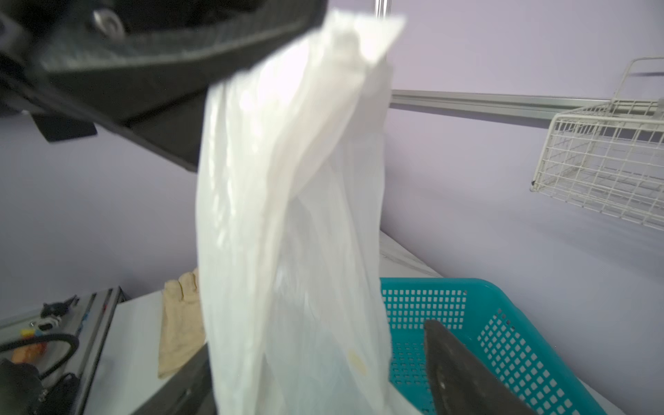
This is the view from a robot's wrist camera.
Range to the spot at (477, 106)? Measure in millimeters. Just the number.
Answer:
432
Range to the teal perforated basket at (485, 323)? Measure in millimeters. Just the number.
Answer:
412
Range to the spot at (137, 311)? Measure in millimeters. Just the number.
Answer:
503
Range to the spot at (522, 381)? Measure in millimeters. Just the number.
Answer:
333
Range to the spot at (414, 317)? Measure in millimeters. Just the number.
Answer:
439
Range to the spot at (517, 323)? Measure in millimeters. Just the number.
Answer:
355
